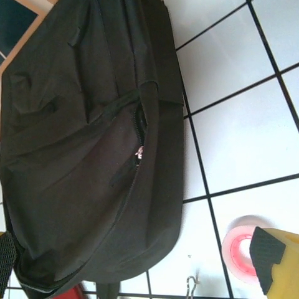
- measured fingertip distance to the bag located at 82,156: 8.7 in
